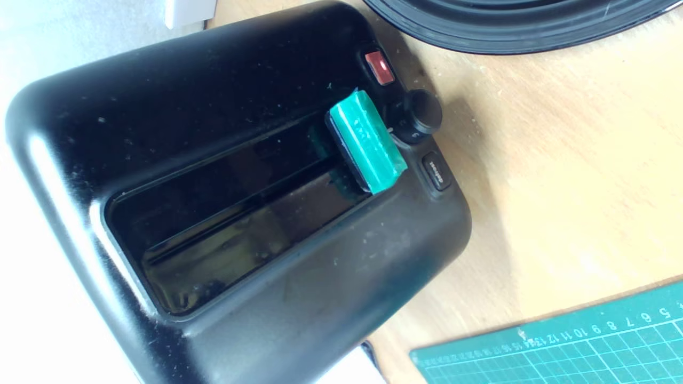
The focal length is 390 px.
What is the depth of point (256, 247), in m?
0.202
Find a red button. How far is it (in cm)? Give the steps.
Pixel: (379, 68)
Edge pixels: (371, 52), (388, 83)
Size in the image = √((388 − 371)² + (83 − 52)²) = 35 px
Physical size ≈ 2.5 cm
Distance from the camera = focal length × physical size / size in the image = 390 × 2.5 / 35 = 27.9 cm
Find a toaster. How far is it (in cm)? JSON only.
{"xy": [224, 213], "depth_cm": 20.0}
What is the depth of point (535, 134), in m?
0.274
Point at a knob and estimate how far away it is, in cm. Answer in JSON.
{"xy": [421, 111], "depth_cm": 26.8}
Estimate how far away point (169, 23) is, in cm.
46.8
